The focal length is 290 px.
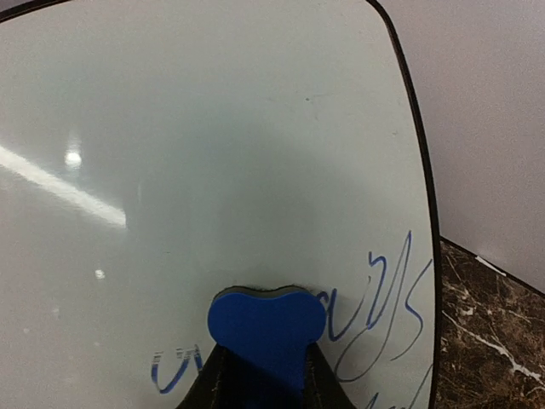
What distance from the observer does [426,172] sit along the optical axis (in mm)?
128

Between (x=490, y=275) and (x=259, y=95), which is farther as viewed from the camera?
(x=490, y=275)

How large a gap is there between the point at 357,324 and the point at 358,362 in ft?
0.067

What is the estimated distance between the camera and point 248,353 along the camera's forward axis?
0.274ft

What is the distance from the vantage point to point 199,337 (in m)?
0.094

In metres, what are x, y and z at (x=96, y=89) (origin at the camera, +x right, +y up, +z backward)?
(-0.059, 0.041, -0.086)

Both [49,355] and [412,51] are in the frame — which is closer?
[49,355]

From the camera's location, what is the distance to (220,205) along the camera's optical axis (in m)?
0.098

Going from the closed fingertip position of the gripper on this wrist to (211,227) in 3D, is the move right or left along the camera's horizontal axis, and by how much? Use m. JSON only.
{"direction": "left", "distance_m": 0.018}

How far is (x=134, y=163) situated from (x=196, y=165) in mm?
21

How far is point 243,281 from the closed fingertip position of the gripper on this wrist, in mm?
27

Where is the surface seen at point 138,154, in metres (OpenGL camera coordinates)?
(-0.042, 0.017, -0.090)

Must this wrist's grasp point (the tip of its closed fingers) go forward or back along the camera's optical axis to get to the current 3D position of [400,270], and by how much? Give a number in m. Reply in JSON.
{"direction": "forward", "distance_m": 0.027}

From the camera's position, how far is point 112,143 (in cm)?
8.7

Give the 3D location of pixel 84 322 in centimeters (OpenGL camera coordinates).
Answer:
(-6.2, -4.0, -8.1)

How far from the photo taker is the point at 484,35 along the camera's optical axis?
22.9cm

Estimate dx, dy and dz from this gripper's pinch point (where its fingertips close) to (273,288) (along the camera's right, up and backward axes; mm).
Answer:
(3, 22, -8)

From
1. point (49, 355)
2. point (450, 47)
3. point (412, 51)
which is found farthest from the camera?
point (412, 51)

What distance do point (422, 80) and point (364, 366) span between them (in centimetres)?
33.3

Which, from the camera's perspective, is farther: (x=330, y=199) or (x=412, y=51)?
(x=412, y=51)

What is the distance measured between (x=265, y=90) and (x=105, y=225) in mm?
74

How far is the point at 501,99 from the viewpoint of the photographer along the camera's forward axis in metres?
0.254

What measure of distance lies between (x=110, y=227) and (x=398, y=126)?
126mm

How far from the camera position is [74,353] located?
7.9 cm

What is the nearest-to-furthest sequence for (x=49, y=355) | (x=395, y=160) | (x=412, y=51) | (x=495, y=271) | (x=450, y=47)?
(x=49, y=355) < (x=395, y=160) < (x=450, y=47) < (x=412, y=51) < (x=495, y=271)

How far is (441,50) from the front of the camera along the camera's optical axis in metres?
0.270

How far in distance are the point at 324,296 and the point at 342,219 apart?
0.101ft
